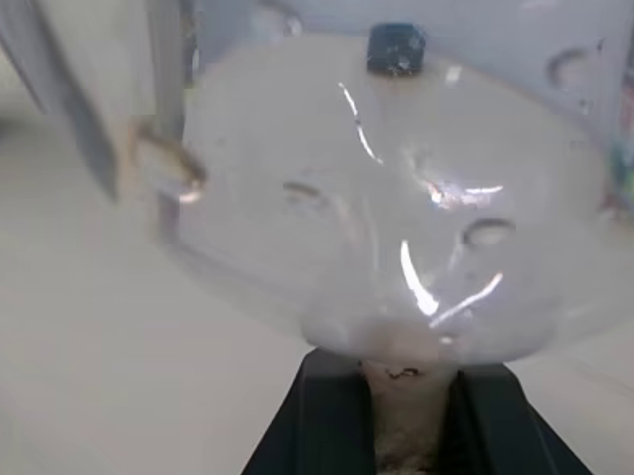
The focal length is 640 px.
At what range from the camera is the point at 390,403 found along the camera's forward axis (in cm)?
7.5

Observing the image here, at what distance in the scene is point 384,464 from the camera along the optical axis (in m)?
0.078

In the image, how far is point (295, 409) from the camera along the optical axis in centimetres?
7.2

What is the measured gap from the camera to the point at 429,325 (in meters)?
0.074

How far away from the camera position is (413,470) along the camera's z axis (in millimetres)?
79

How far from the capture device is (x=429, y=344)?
0.240ft

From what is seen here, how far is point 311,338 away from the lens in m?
0.076

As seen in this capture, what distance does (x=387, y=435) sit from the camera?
0.077 m
